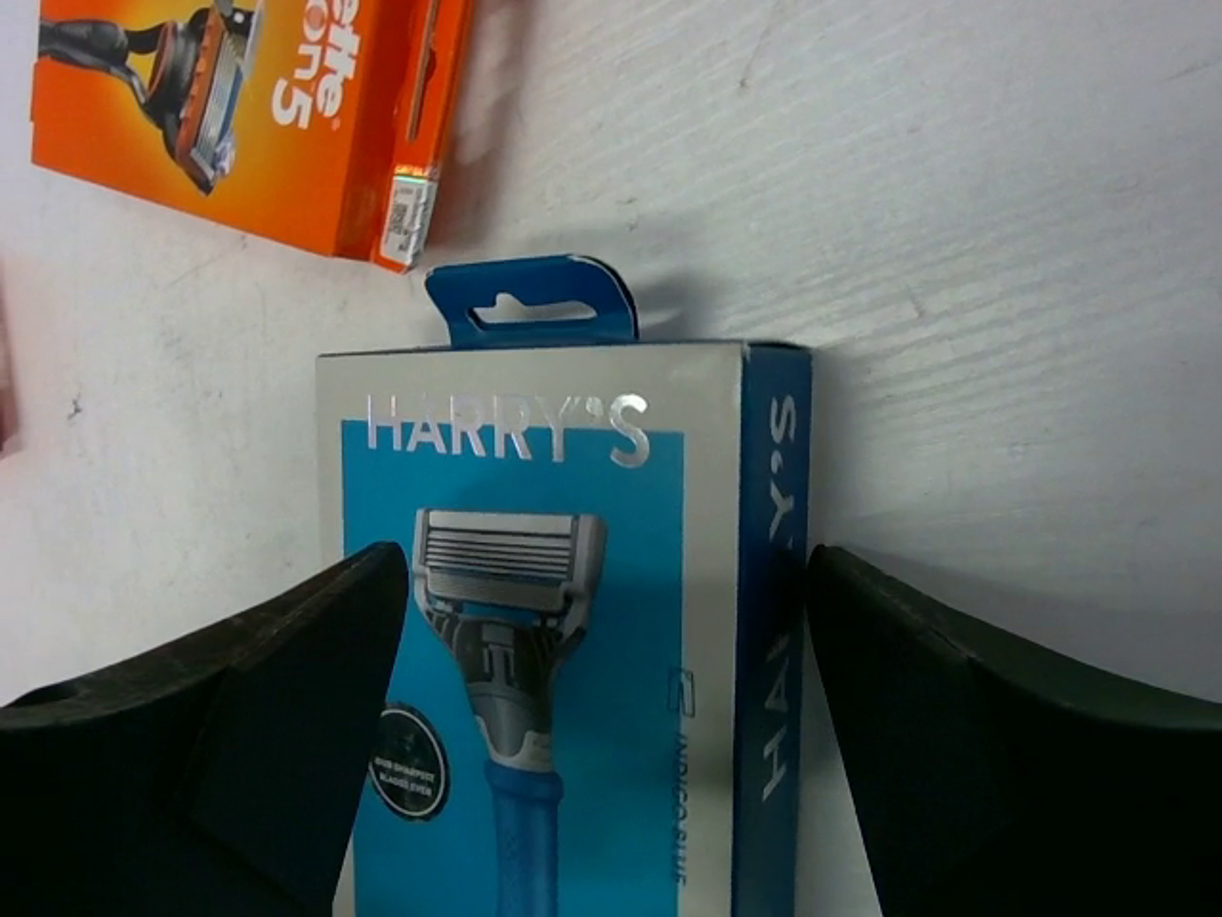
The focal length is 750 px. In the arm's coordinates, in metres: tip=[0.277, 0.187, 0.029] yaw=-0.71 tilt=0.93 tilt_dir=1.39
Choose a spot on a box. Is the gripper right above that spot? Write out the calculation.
Box: pixel (592, 505)
Spot straight below the gripper: (592, 550)
Offset right in the picture: about 0.008 m
Offset up in the picture: about 0.011 m
Picture right, in the arm's axes = (cos(yaw), sin(yaw)) = (cos(-0.71), sin(-0.71)) = (0.758, -0.652)
Picture up, in the arm's axes = (-sin(yaw), cos(yaw)) = (0.652, 0.758)
Move = offset right * picture right + offset up * picture up = 0.008 * (0.758, -0.652) + 0.011 * (0.652, 0.758) = (0.013, 0.003) m
Goal = tip + move = (0.277, 0.187) + (0.013, 0.003) = (0.290, 0.190) m
Distance to move = sqrt(0.013^2 + 0.003^2) = 0.013 m
Lined up (within 0.02 m)? 0.013 < 0.02, so yes
